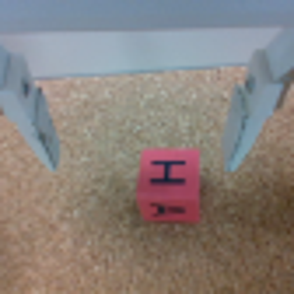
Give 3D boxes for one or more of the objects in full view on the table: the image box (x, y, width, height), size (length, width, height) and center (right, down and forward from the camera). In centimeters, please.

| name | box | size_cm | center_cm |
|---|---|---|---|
| pink letter cube | [136, 150, 64, 74] | [3.6, 3.3, 3.6] | [1.5, 2.6, 22.9] |

